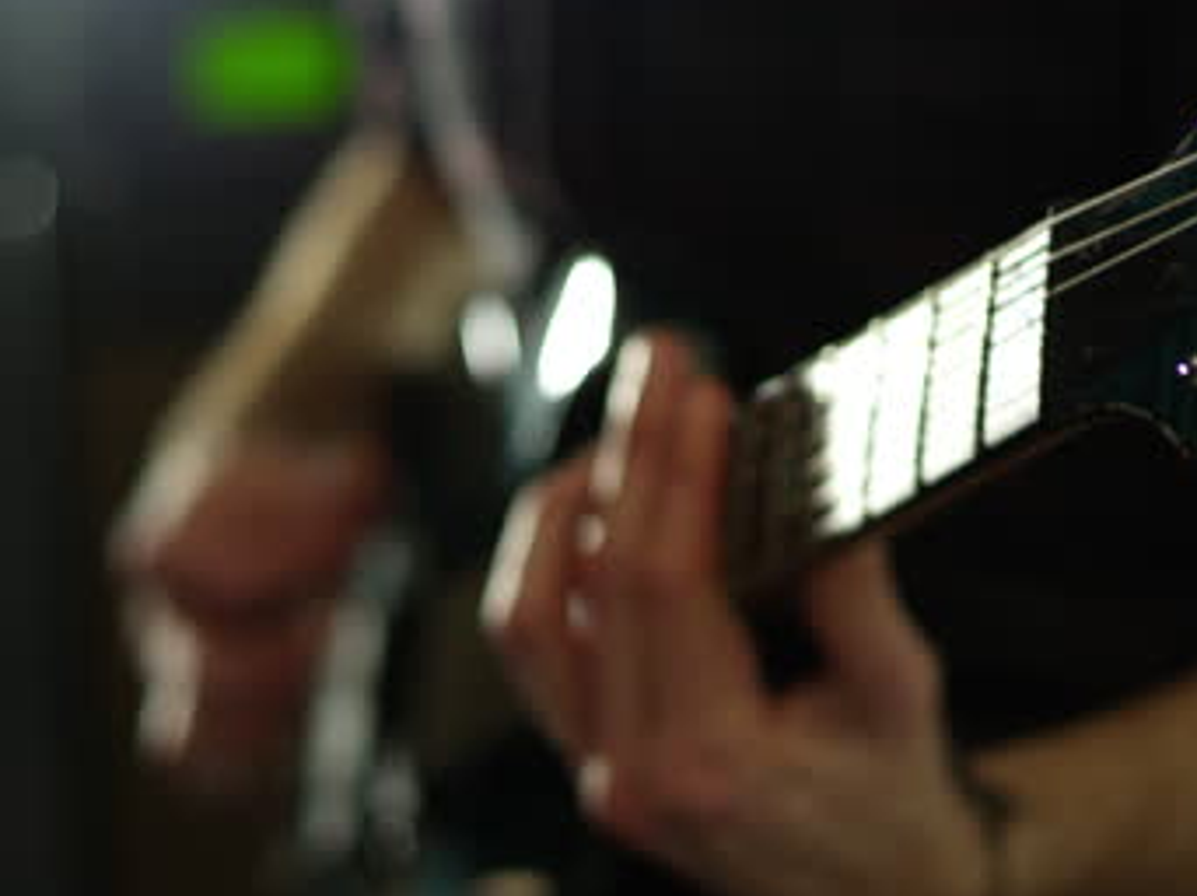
Input: Depth estimate for pixel (869, 516), please. (in millimetres)
Output: It's roughly 978 mm from the lens.
Input: Quick check: how far is pixel (1034, 43) from the fretboard near (890, 414), in millimetres?
Output: Close to 200 mm.
Input: Please tell me the depth of the fretboard near (890, 414) as seen from the camera. (in millimetres)
Output: Roughly 969 mm.
Input: So how far away from us is pixel (820, 491) in this picture, in millimetres?
Output: Pixel (820, 491) sits about 1011 mm away.
Input: Work out how far pixel (869, 516) is from pixel (1128, 302). (in millimetres)
Output: About 133 mm.
Input: At what distance from the camera does pixel (1128, 302) appear, in millimetres?
Output: That's 872 mm.
Input: What's the camera's distance to pixel (1034, 43), in millimetres?
Output: About 1125 mm from the camera.
